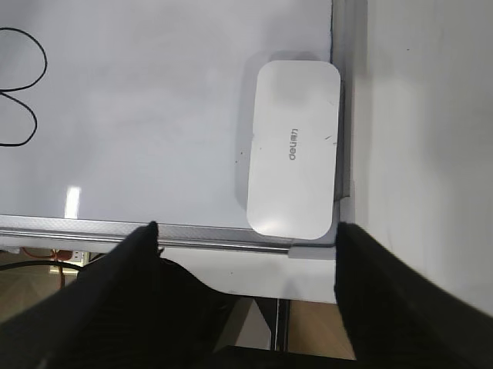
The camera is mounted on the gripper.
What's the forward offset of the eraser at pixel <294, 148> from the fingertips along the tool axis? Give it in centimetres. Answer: 14.8 cm
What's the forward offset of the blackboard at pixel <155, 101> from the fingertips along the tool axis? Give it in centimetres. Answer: 21.4 cm
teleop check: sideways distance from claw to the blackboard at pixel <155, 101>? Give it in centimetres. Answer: Left by 7.1 cm
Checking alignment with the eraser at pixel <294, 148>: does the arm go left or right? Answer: Right
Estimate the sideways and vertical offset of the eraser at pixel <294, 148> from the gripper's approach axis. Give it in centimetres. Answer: Right by 3.8 cm, down by 2.3 cm
